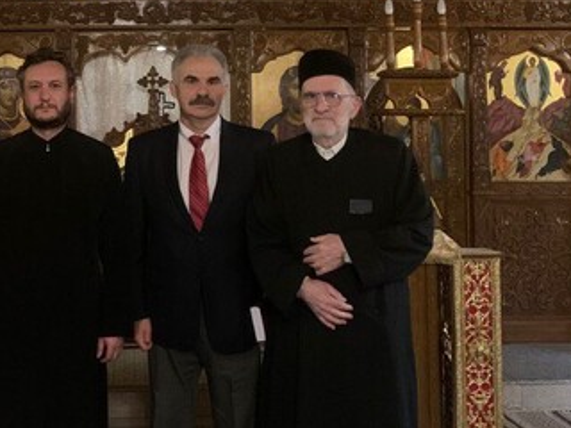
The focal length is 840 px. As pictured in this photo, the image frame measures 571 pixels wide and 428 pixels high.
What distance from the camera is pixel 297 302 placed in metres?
3.32

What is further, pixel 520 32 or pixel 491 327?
pixel 520 32

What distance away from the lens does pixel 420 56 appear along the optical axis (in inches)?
210

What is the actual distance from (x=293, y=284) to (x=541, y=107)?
19.1 feet

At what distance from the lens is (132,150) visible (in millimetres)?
3580

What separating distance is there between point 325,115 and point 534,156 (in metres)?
5.57

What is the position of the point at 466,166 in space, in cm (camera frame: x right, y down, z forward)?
(166, -45, 821)

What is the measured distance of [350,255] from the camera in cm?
321

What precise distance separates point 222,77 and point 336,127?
1.89ft

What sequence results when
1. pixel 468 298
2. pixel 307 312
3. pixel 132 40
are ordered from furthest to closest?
1. pixel 132 40
2. pixel 468 298
3. pixel 307 312

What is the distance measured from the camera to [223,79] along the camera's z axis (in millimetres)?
3536

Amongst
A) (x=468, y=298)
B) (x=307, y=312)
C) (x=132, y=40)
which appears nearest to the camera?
(x=307, y=312)

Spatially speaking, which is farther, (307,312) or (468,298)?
(468,298)

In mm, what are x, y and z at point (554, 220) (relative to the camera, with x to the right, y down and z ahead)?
(2479, 46, 8384)

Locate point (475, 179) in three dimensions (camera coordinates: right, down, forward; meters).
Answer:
(1.73, -0.33, 8.15)

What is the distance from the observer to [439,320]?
551 centimetres

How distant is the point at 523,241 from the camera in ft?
27.3

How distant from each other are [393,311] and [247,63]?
482 cm

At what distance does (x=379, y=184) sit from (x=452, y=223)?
5.03 metres

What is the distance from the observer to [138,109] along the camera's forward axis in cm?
773

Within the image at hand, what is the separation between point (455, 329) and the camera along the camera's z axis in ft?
17.6

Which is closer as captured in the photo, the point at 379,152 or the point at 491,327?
the point at 379,152

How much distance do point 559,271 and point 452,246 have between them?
338cm
